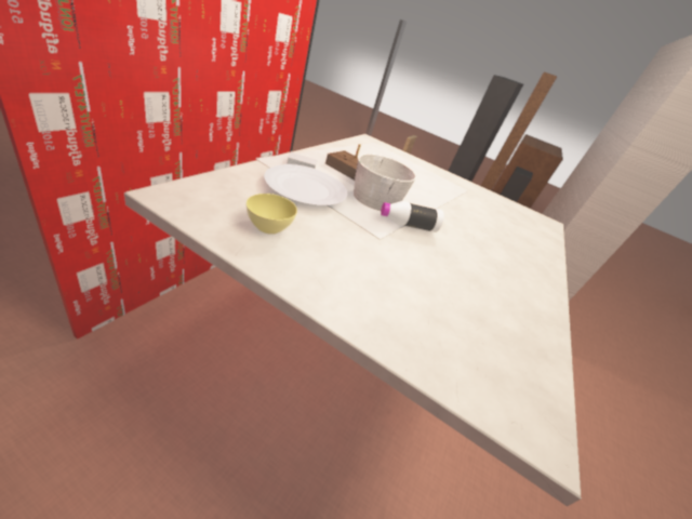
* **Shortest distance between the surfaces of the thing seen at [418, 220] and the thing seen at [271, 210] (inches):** 8 in
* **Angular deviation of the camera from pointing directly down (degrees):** 55 deg
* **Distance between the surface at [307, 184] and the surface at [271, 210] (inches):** 7 in
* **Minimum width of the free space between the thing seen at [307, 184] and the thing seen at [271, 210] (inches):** 2 in
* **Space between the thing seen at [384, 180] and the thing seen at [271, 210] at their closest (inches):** 8 in
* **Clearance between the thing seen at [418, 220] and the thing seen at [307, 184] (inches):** 3 in
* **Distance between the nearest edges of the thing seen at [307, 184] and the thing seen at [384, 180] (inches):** 1 in
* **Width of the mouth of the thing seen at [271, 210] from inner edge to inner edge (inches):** 3 in
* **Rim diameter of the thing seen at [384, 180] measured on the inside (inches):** 6 in
